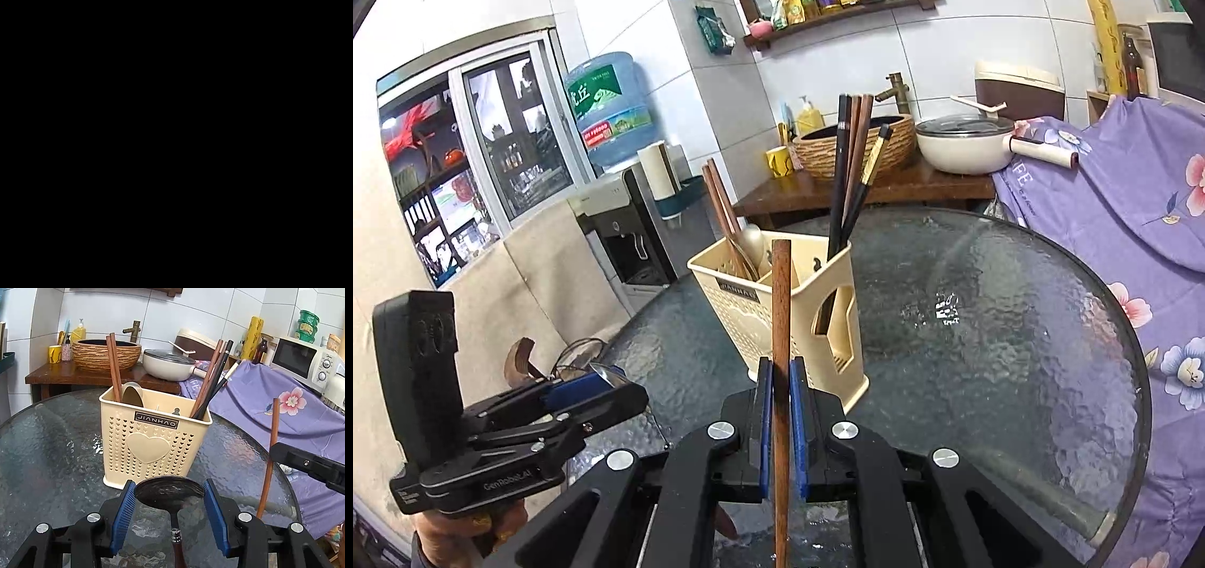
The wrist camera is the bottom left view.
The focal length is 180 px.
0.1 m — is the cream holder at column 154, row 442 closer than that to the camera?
No

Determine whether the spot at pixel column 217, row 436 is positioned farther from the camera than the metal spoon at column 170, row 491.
Yes

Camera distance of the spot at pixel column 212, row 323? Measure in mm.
About 1178 mm from the camera.

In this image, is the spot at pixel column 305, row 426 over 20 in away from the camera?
Yes

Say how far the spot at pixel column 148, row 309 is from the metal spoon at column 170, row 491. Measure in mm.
Just about 1261 mm.

